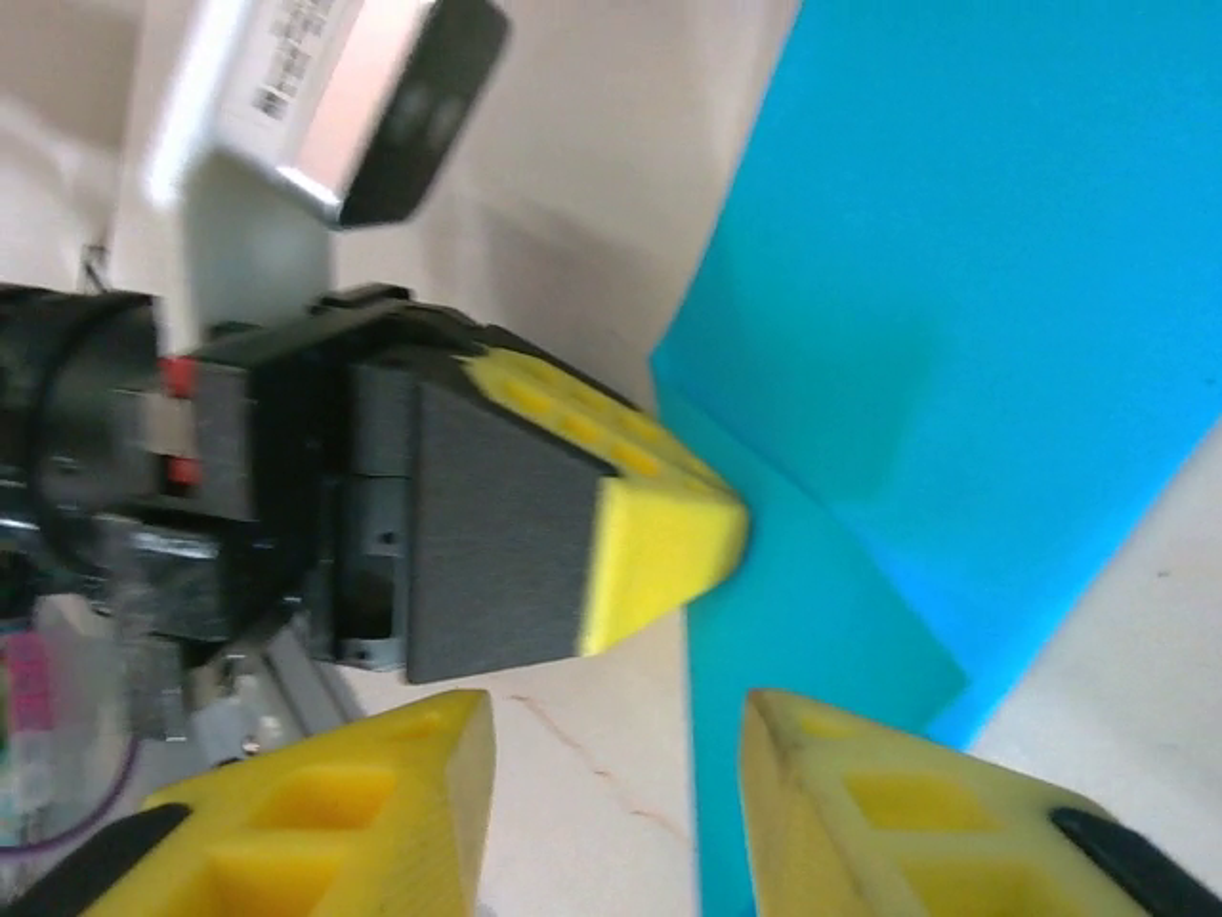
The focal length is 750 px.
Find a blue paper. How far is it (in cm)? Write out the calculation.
Position in the image: (948, 329)
Endpoints: (709, 458), (1182, 458)
Size in the image = 1182 − 709 = 473 px
Physical size ≈ 8.2 cm
Depth = focal length × physical size ÷ size in the image = 750 × 8.2 ÷ 473 = 13.0 cm
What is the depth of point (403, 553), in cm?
13.4
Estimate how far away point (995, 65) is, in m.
0.12
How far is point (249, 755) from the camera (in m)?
0.33
